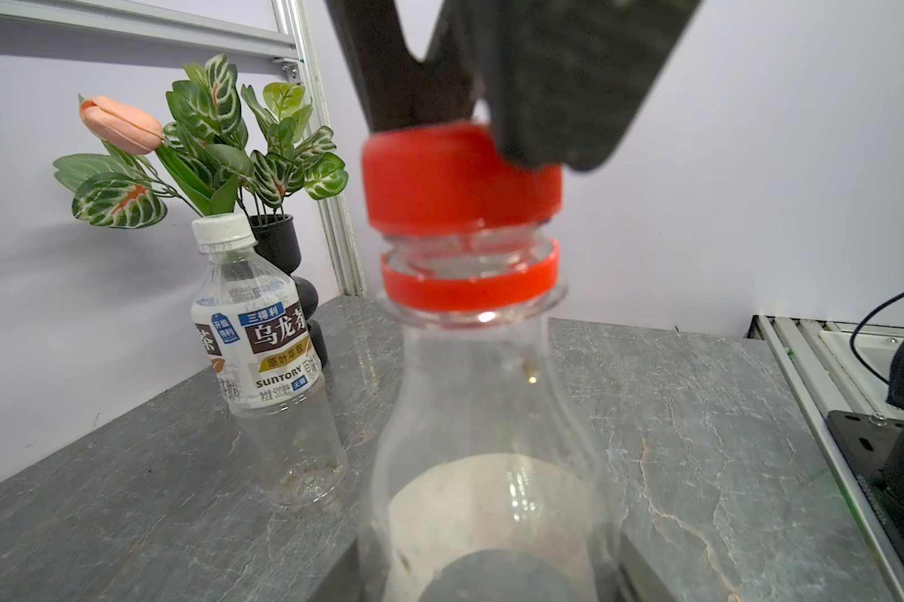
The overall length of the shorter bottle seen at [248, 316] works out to 0.215 metres.
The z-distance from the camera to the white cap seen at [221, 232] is 0.227 metres.
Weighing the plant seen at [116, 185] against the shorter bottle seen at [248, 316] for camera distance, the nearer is the shorter bottle.
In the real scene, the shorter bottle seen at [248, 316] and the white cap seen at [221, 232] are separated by 0.049 metres, point to point.
